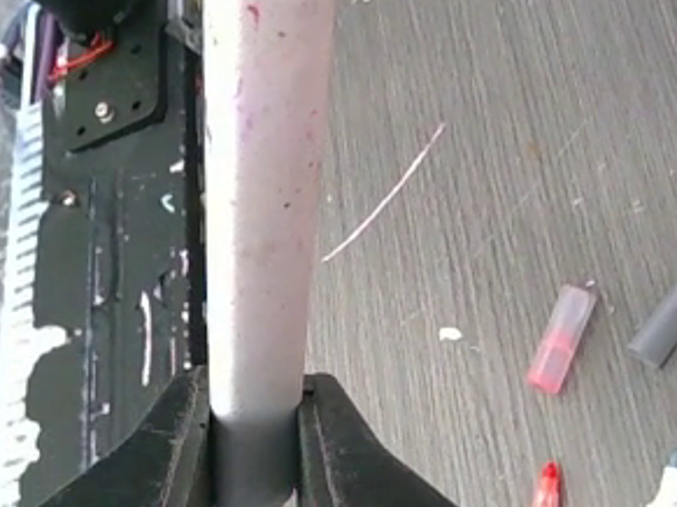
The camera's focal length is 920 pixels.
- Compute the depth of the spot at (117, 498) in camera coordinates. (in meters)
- 0.088 m
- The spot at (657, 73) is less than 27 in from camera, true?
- yes
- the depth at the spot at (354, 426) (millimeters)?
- 115 mm
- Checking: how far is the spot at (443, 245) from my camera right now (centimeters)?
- 38.4 cm
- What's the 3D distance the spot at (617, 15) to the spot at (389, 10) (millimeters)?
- 110 mm
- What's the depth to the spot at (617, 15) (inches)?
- 15.2 in
